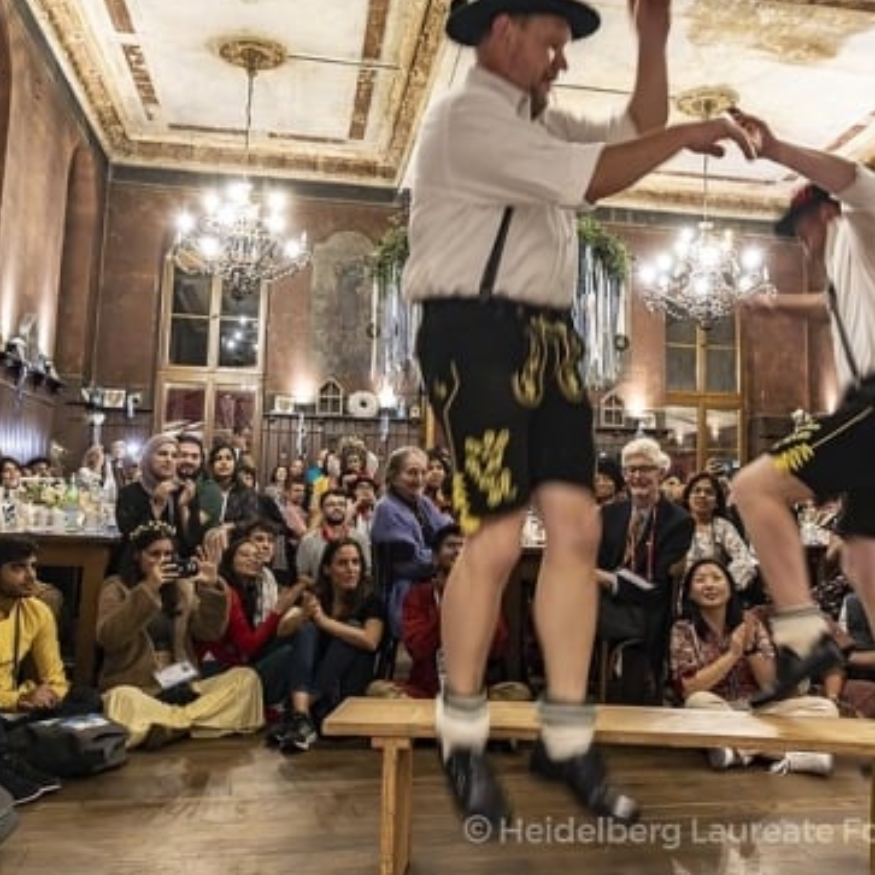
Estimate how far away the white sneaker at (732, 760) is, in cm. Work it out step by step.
Edge pixels: (707, 760), (752, 758)
Physical span across the view ≈ 17.3 cm
Apparent span = √((752 − 707)² + (760 − 758)²) = 45 px
Focal length ≈ 950 px
Depth = focal length × physical span / apparent span = 950 × 17.3 / 45 = 365.2 cm
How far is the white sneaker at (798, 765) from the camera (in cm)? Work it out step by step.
Edge pixels: (772, 763), (834, 767)
Physical span across the view ≈ 23.0 cm
Apparent span = √((834 − 772)² + (767 − 763)²) = 62 px
Depth = focal length × physical span / apparent span = 950 × 23.0 / 62 = 352.4 cm
